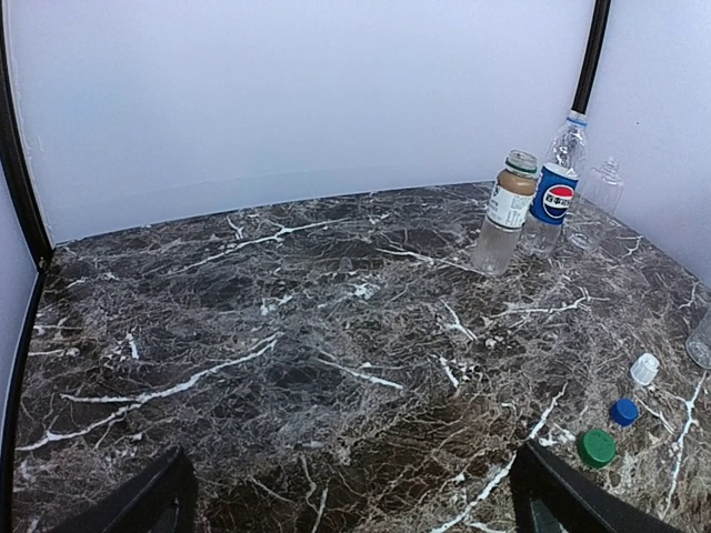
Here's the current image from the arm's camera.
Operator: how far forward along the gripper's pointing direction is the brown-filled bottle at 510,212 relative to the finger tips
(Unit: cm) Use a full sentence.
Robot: The gripper's remaining advance to be level with the brown-filled bottle at 510,212 is 36.9cm.
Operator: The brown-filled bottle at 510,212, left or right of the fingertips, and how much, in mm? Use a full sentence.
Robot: Laterally, the brown-filled bottle at 510,212 lies away from the gripper tips by 199mm to the right.
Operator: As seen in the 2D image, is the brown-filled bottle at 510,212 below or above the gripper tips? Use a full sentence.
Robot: The brown-filled bottle at 510,212 appears above the gripper tips in the 2D image.
